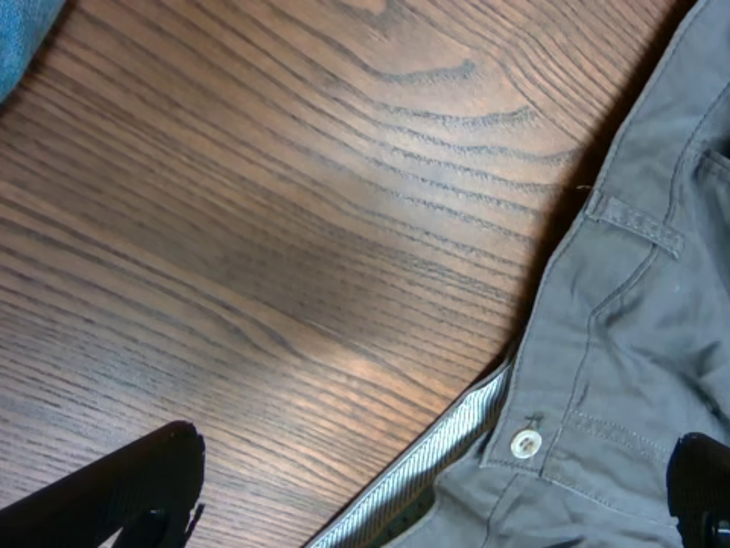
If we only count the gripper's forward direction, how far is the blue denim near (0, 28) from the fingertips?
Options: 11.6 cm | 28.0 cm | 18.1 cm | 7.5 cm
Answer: 7.5 cm
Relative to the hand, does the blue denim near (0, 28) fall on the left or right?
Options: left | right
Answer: left
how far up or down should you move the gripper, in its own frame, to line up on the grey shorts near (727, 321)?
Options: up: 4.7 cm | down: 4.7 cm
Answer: down: 4.7 cm
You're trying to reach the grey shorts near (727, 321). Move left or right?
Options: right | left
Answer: right
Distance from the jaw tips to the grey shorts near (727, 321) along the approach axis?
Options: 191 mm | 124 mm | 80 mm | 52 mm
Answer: 124 mm
